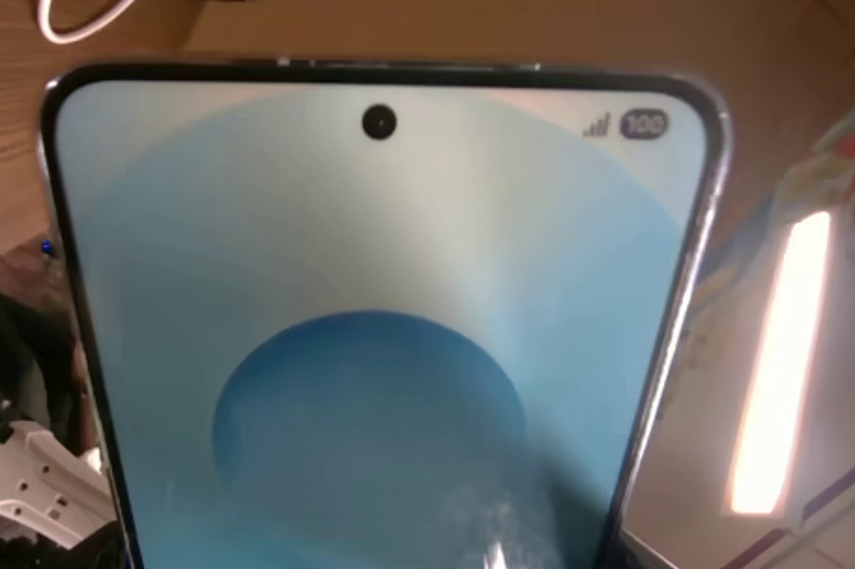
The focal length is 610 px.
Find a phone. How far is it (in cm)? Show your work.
Pixel: (384, 246)
Edges: (90, 368), (665, 368)
Size in pixels = 665 - 90 = 575 px
True size ~ 6.9 cm
Depth = focal length * true size / size in pixels = 610 * 6.9 / 575 = 7.3 cm
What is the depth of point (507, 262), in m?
0.068
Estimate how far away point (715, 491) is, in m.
2.467
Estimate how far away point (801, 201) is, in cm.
246.0
